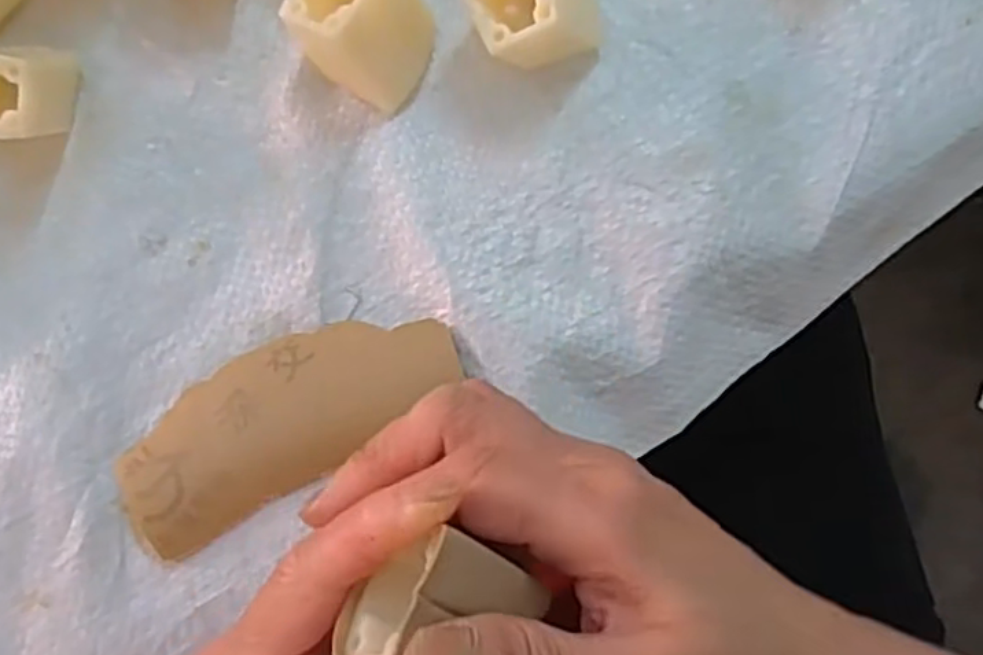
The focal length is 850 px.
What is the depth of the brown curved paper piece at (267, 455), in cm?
27.6
